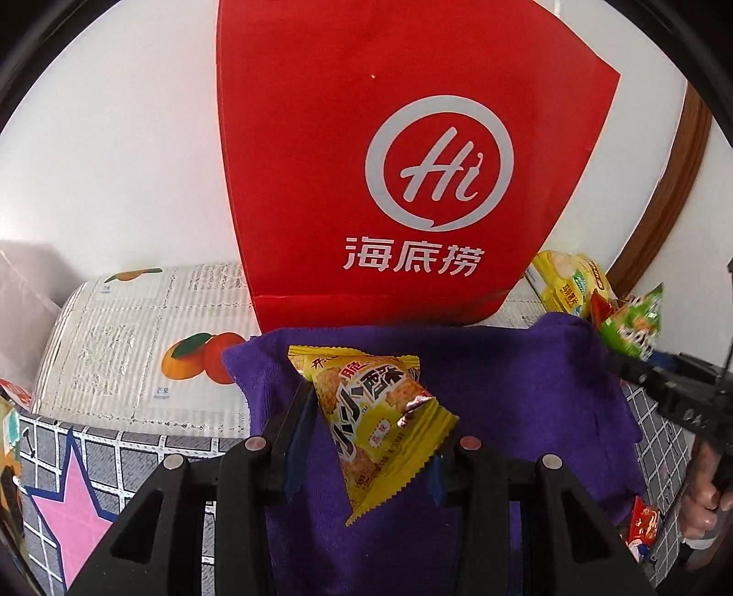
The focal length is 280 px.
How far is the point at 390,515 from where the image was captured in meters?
0.150

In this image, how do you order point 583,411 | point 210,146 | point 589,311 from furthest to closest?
1. point 589,311
2. point 583,411
3. point 210,146

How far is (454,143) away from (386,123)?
3.6cm

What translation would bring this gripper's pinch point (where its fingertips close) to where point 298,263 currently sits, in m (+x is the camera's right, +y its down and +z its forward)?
(-0.039, -0.070, 0.043)

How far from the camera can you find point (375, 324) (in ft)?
0.742

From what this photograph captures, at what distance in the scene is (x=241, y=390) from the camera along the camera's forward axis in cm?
19.7

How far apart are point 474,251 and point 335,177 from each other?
10.6cm

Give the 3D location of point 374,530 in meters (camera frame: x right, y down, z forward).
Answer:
(0.008, 0.136, 0.144)

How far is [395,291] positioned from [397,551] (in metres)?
0.184

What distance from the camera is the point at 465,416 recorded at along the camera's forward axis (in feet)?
0.661

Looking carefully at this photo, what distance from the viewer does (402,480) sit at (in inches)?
2.89

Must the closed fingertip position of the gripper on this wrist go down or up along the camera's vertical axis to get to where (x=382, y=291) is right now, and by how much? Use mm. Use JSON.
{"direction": "up", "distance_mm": 54}

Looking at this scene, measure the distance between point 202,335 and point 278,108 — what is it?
197mm

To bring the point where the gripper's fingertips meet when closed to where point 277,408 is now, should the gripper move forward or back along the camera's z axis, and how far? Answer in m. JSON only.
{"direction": "forward", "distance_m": 0.032}

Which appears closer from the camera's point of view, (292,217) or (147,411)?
(292,217)

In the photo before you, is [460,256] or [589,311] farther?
[589,311]

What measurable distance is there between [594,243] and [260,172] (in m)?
0.542

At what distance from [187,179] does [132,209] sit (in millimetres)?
76

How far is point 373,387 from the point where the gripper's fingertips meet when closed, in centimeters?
4.5

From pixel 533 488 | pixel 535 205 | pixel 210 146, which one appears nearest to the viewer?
pixel 533 488

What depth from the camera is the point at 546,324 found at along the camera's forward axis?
0.257 metres

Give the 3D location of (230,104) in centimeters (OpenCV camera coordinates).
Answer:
(-5.7, -9.3, 8.6)

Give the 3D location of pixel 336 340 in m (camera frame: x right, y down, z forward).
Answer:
(-0.017, 0.016, 0.197)

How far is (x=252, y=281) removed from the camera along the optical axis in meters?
0.180

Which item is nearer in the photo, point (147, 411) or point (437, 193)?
point (437, 193)

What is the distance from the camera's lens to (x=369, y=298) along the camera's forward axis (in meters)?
0.208

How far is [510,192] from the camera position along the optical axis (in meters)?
0.140
